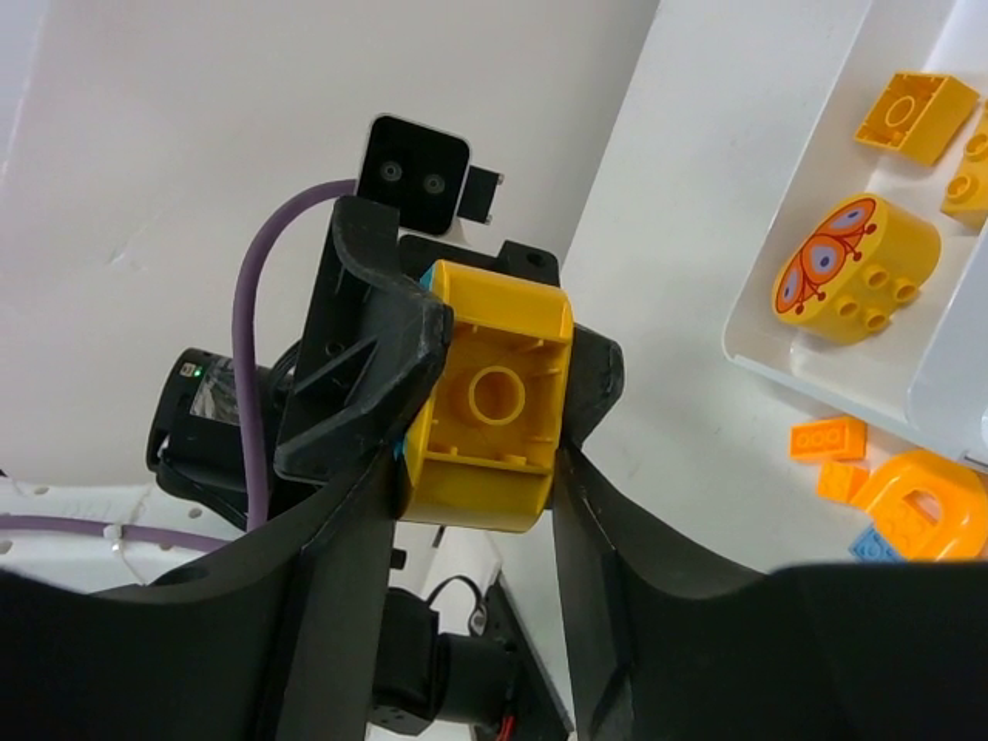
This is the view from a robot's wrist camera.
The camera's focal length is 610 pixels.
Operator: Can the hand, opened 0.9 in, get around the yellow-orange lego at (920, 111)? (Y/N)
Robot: N.
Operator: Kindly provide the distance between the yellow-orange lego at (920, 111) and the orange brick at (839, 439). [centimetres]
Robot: About 14.2 cm.
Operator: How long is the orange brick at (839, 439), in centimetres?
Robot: About 3.2 cm.
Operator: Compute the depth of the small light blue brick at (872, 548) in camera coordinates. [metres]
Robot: About 0.237 m.
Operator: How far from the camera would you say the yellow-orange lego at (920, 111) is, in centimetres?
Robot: About 25.4 cm.
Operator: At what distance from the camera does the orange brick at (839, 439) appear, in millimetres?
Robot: About 256 mm.
